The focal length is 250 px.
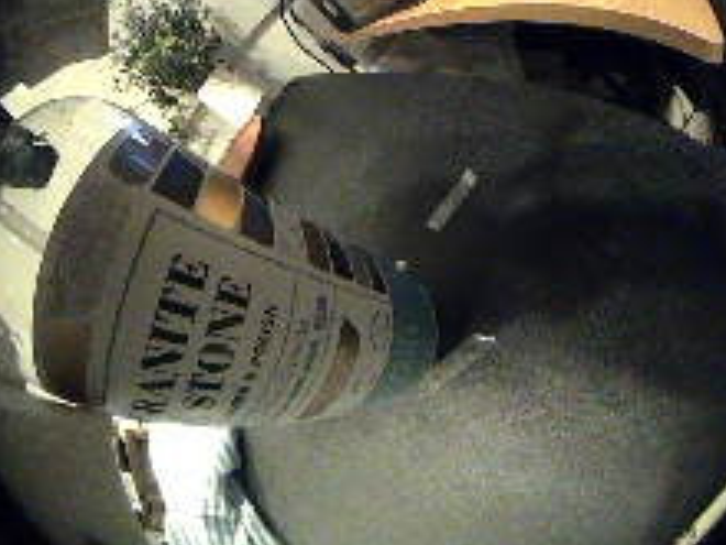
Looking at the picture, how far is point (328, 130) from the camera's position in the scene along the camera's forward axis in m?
0.27

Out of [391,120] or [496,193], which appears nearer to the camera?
[496,193]

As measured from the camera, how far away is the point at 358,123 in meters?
0.23

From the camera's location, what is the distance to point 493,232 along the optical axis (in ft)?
0.40

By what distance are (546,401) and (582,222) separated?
8.5 centimetres

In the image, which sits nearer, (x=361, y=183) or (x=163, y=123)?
(x=361, y=183)

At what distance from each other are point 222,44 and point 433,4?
515 millimetres

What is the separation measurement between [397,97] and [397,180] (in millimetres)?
101

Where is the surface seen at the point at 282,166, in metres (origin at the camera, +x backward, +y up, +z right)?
(-0.328, 0.149, -0.119)

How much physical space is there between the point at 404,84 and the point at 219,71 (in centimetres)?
43.8

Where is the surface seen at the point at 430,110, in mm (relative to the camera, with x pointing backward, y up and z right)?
(-170, 130, 56)

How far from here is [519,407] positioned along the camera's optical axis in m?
0.10

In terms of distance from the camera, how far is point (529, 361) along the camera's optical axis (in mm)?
99

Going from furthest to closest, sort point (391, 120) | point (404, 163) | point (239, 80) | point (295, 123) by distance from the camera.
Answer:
point (239, 80) → point (295, 123) → point (391, 120) → point (404, 163)

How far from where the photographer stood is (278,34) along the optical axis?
0.44 metres

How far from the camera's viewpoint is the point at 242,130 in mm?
435

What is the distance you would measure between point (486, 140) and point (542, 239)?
0.08 metres

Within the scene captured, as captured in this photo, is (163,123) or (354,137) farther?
(163,123)

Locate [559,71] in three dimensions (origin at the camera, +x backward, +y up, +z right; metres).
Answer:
(-0.472, 0.609, 0.638)

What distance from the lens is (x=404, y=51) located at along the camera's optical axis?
602mm

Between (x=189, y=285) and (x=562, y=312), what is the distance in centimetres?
13.5

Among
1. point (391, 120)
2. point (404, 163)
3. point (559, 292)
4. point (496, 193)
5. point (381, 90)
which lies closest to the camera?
point (559, 292)

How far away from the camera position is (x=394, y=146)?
18.8 cm
